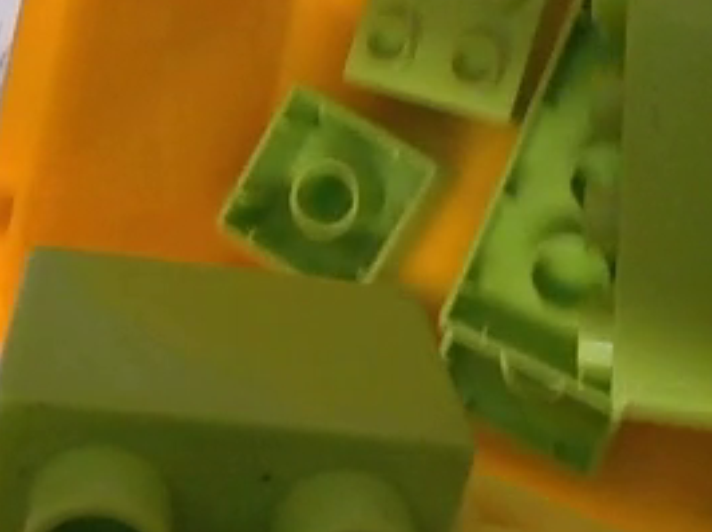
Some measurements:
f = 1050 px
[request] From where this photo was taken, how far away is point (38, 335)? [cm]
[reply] Roughly 7.6 centimetres from the viewpoint.
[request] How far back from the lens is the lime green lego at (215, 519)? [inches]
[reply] 3.0 inches.
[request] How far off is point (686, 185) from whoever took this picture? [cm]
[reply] Approximately 13.9 centimetres.
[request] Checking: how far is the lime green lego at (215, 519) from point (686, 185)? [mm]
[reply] Roughly 87 millimetres in a straight line.
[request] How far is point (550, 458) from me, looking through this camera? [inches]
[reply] Approximately 7.7 inches.
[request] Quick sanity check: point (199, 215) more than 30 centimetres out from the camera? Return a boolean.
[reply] false
